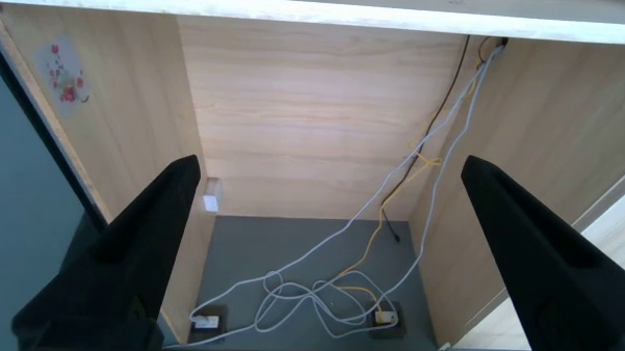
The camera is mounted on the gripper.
Judge whether the spot at pixel (423, 228) lies more than 87 centimetres away from the camera. (Y/N) -> Y
Which sits closer to the camera, the spot at pixel (510, 186) or the spot at pixel (194, 257), in this frame? -> The spot at pixel (510, 186)
which of the spot at pixel (261, 203) and the spot at pixel (517, 252) does the camera see from farther away -> The spot at pixel (261, 203)
